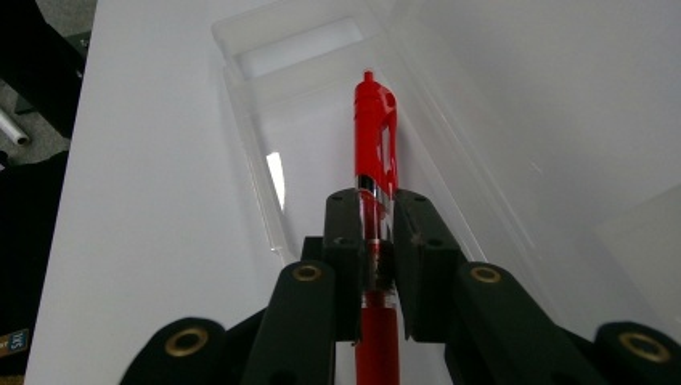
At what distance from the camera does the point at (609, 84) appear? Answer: 14.7 centimetres
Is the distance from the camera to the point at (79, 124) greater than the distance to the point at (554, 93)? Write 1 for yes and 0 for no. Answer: 1
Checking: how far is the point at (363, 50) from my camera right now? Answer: 17.1 centimetres
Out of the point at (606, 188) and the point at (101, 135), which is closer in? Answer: The point at (606, 188)
